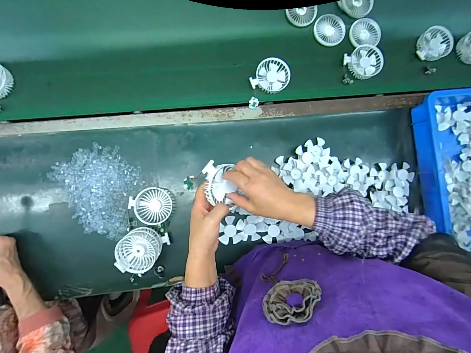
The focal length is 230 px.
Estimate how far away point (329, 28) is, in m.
0.65
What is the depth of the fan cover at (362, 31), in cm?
65.4
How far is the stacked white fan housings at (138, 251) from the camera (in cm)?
54.5
